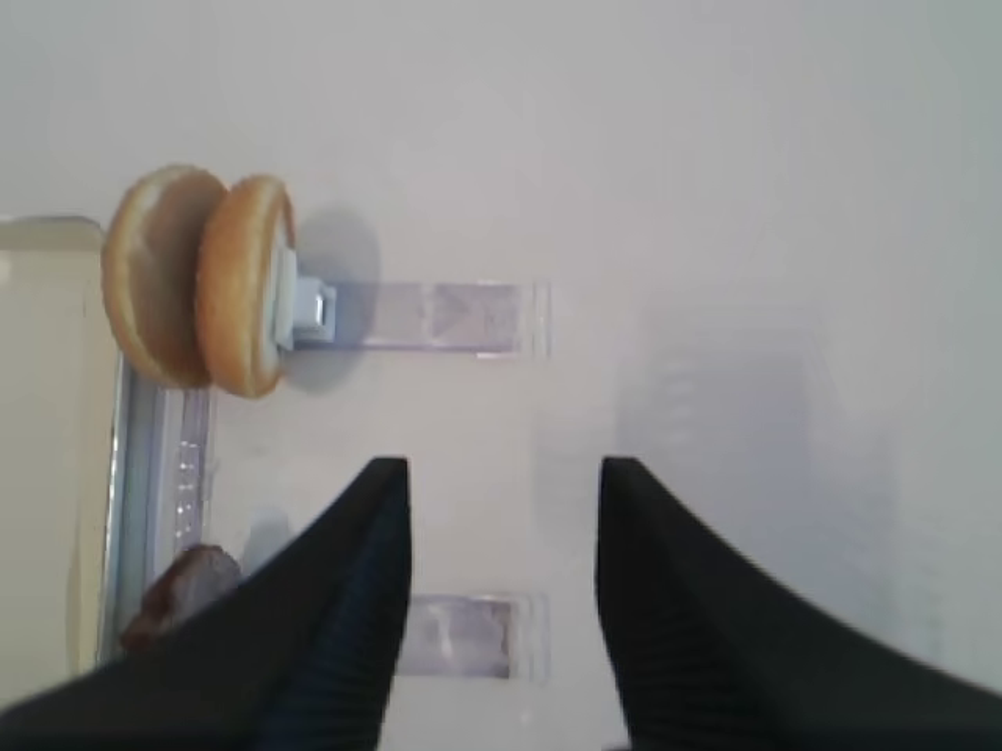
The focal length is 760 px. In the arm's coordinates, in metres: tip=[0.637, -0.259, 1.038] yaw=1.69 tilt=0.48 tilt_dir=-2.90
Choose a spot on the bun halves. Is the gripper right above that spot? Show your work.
Bun halves: at (204, 282)
Where the gripper would land: (532, 452)
Gap right in the picture ≈ -0.122 m
Gap up in the picture ≈ 0.067 m
Picture right, in the arm's axes = (cos(yaw), sin(yaw)) = (cos(1.69), sin(1.69)) = (-0.119, 0.993)
Picture up, in the arm's axes = (-sin(yaw), cos(yaw)) = (-0.993, -0.119)
Move = gap right × picture right + gap up × picture up = -0.122 × (-0.119, 0.993) + 0.067 × (-0.993, -0.119) = (-0.052, -0.129) m
New position = tip + move = (0.637, -0.259) + (-0.052, -0.129) = (0.585, -0.388) m
Distance to move = √((-0.052)² + (-0.129)²) = 0.139 m
Lined up (within 0.02 m)? 0.139 ≥ 0.02, so no
